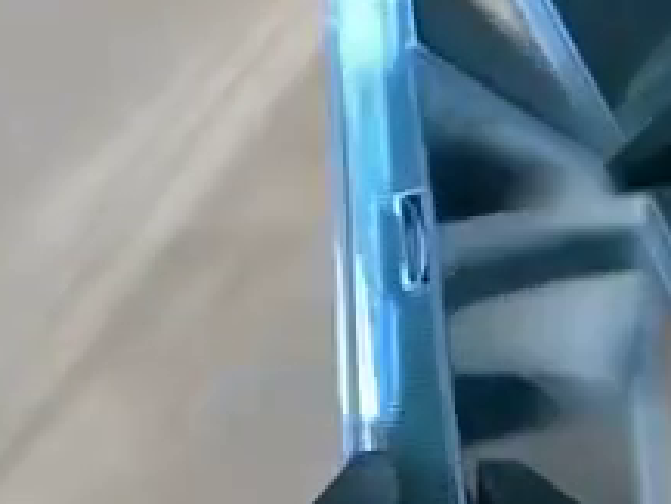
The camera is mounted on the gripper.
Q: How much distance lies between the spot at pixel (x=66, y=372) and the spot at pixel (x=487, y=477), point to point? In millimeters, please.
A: 108 mm
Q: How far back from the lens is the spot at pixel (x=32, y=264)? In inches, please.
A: 7.4 in
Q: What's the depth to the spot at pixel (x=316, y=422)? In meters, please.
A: 0.198 m
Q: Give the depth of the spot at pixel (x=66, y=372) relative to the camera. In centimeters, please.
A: 18.5 cm
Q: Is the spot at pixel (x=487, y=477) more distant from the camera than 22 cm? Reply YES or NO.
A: NO
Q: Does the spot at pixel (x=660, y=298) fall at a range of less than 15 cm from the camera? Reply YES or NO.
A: NO
